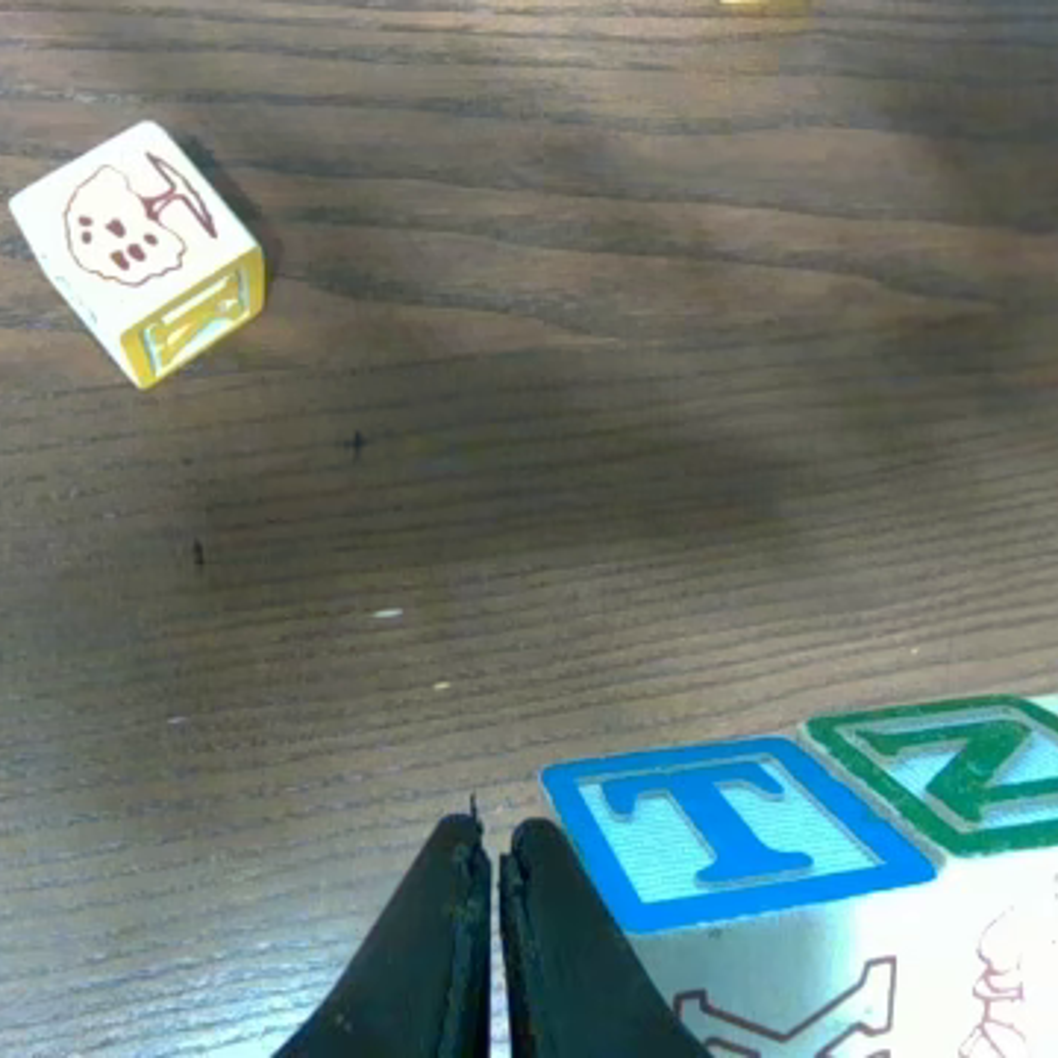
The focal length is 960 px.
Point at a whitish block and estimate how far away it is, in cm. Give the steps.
Position in the image: (148, 251)
Endpoints: (84, 157), (209, 345)
Span in the image = √((209 - 84)² + (345 - 157)²) = 226 px
Real span ≈ 3.9 cm
Depth = focal length · real span / span in the image = 960 · 3.9 / 226 = 16.6 cm
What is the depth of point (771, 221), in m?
0.23
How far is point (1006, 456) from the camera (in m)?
0.23
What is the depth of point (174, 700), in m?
0.18
